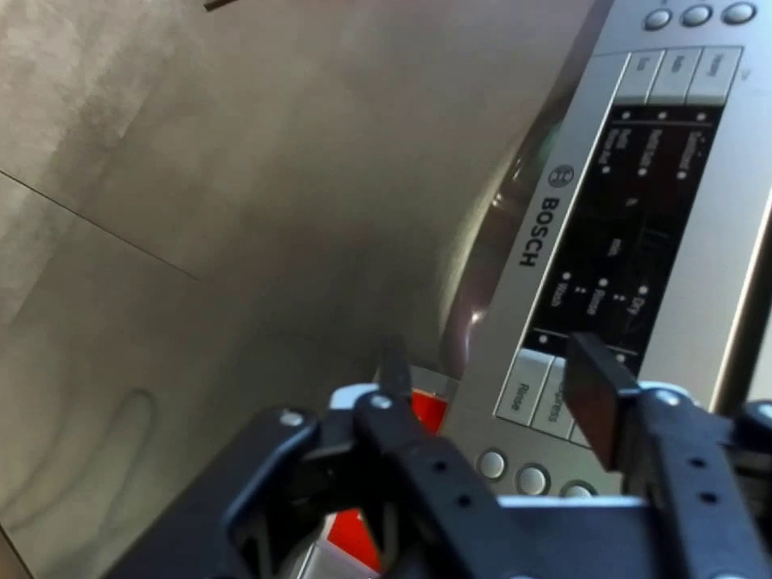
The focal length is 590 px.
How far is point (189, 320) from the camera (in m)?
0.470
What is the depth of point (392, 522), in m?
0.106
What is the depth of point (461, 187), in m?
0.341
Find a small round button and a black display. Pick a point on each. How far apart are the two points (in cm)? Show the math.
Small round button: pixel (490, 461), depth: about 23.1 cm
Black display: pixel (604, 284), depth: about 23.8 cm
Difference in the image plane: about 8.4 cm
Depth difference = 23.8 - 23.1 = 0.7 cm
Total distance = sqrt(difference in the image plane^2 + depth difference^2) = sqrt(8.4^2 + 0.7^2) = 8.4 cm
